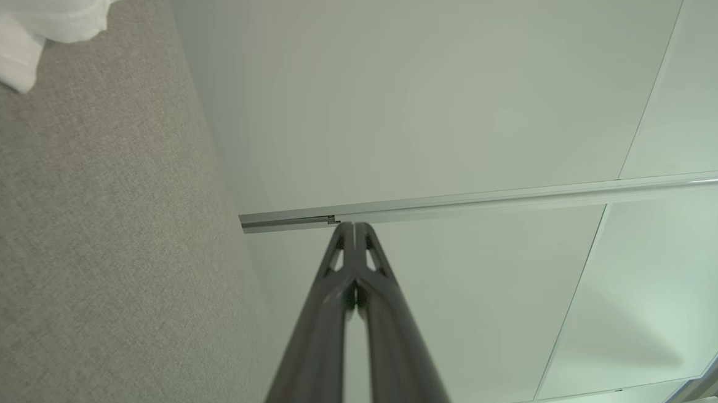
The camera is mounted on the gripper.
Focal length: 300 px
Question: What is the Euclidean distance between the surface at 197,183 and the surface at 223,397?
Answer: Estimated: 226 millimeters.

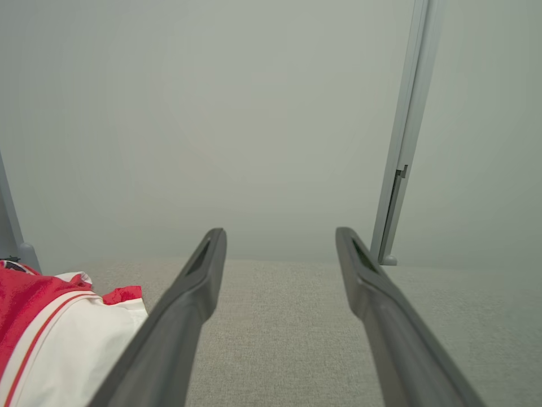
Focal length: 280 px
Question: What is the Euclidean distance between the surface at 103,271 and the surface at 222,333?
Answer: Estimated: 260 millimeters.

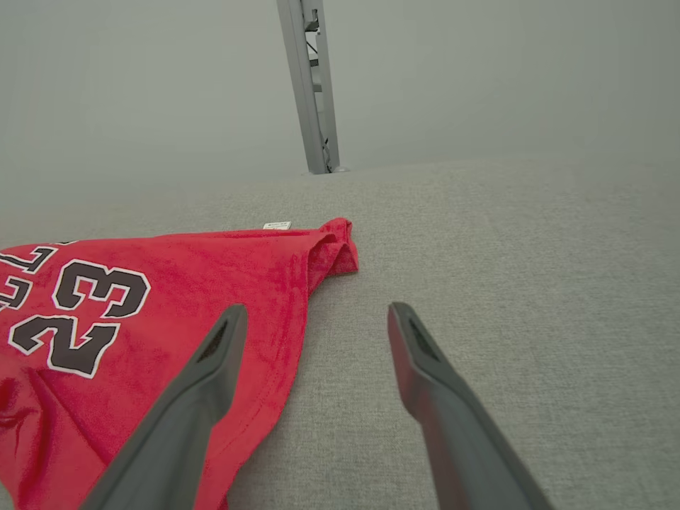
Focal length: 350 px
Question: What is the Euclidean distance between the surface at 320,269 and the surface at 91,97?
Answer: Estimated: 663 millimeters.

